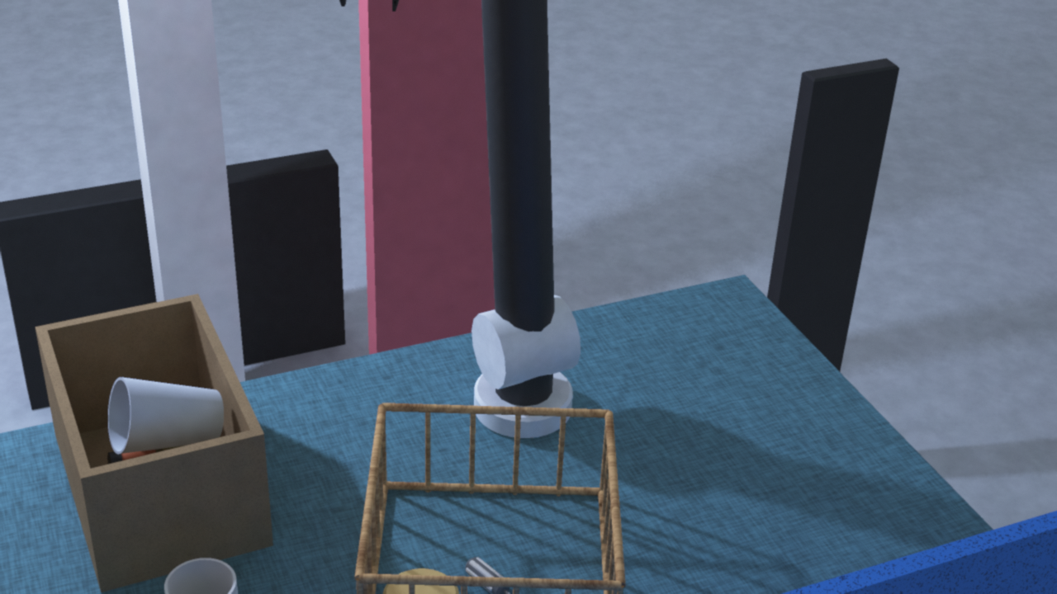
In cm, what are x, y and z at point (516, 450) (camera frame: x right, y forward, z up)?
(-1.5, 177.5, -18.7)

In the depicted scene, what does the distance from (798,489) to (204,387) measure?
76.8 cm

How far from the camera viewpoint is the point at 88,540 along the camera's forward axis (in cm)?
166.4

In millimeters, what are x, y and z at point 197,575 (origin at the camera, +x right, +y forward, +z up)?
(-360, 1592, -303)

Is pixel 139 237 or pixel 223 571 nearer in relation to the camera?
pixel 223 571

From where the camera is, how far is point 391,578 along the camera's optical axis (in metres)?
1.503

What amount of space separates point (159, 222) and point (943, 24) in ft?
10.879

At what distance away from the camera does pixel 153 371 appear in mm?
1873

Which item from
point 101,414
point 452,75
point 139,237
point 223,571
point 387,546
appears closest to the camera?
point 223,571

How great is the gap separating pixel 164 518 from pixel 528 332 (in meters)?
0.501

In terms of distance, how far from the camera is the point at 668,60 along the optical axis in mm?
4881

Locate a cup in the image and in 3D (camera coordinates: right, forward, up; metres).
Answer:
(161,415), at (-0.414, 1.651, -0.134)

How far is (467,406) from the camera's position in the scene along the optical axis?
1.741m

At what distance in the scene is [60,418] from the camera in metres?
1.679

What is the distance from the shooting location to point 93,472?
1.567m

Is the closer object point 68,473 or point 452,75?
point 68,473

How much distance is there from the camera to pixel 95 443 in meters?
1.862

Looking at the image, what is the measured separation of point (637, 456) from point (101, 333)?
2.268 feet
